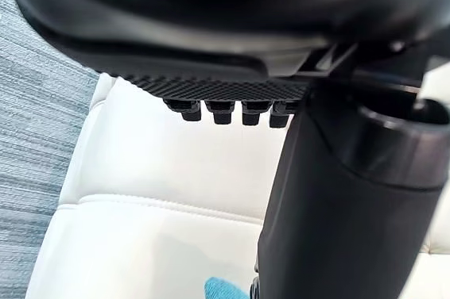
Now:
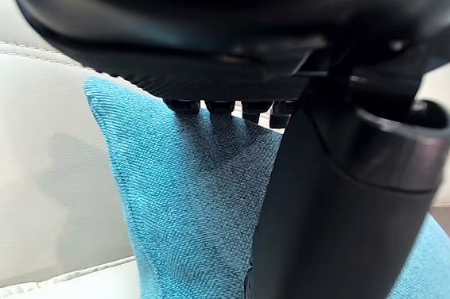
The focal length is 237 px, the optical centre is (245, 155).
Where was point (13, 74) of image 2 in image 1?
[167, 232]
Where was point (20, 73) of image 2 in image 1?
[171, 232]
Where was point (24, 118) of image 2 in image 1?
[167, 266]
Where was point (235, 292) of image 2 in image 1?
out of view
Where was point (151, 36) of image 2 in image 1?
on the gripper
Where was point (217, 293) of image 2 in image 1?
out of view
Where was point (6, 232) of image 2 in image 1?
out of view
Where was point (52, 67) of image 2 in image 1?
[189, 226]
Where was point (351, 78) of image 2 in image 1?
on the gripper
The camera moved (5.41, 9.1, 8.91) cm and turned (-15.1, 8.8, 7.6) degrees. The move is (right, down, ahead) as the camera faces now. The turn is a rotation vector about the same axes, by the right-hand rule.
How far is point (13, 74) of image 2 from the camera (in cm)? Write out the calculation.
Match in image 1: (167, 232)
Lens distortion: small
With the camera's turn undone = (167, 232) rotated by (15.1, -8.8, -7.6) degrees = (137, 182)
Shift in x = 137 - 13 = 124 px
Pixels from centre = 137 - 245 = -108 px
Depth = (focal length · move right - pixels from centre · move ahead) / shift = (237 · 5.41 - (-108) · 8.91) / 124 = (1282.17 - (-962.28)) / 124 = 2244.45 / 124 = 18.1 cm
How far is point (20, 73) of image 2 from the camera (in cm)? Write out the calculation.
Match in image 1: (171, 232)
Lens distortion: small
With the camera's turn undone = (171, 232) rotated by (15.1, -8.8, -7.6) degrees = (141, 181)
Shift in x = 141 - 20 = 121 px
Pixels from centre = 141 - 245 = -104 px
Depth = (focal length · move right - pixels from centre · move ahead) / shift = (237 · 5.41 - (-104) · 8.91) / 121 = (1282.17 - (-926.64)) / 121 = 2208.81 / 121 = 18.3 cm
